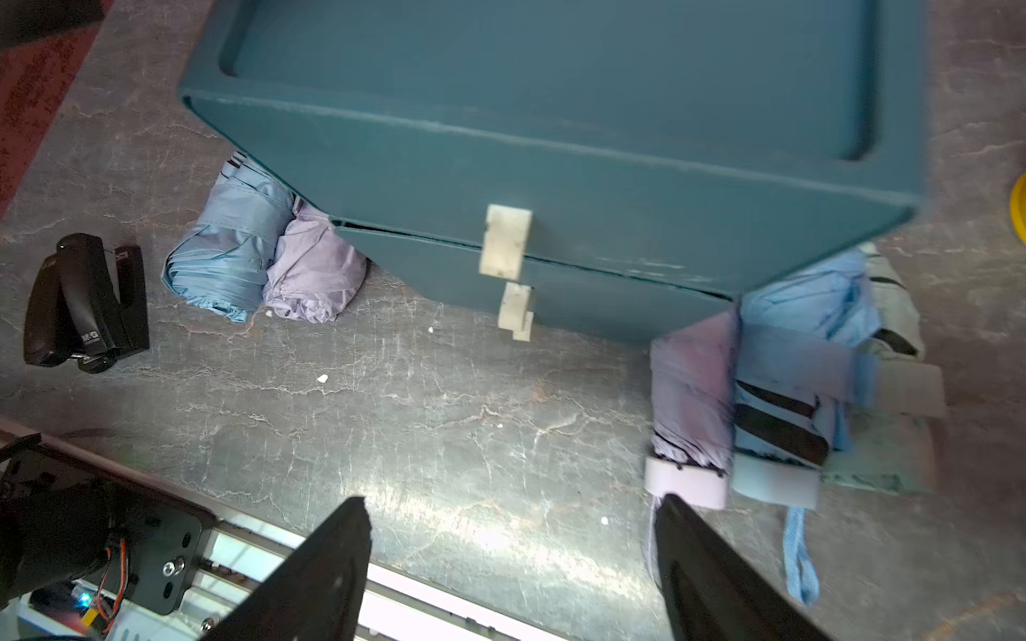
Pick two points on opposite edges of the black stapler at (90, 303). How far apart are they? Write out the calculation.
True size ≈ 11.5 cm
Edge pixels: (82, 371), (99, 238)
Apparent size = sqrt((99 - 82)^2 + (371 - 238)^2) = 134 px
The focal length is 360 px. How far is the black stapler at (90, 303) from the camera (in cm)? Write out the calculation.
Distance = focal length * true size / apparent size = 360 * 11.5 / 134 = 30.9 cm
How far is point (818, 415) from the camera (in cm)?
21.8
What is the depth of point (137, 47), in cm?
40.7
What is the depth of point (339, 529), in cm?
8.1
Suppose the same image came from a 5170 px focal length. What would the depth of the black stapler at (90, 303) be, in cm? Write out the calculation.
Distance = focal length * true size / apparent size = 5170 * 11.5 / 134 = 443.7 cm
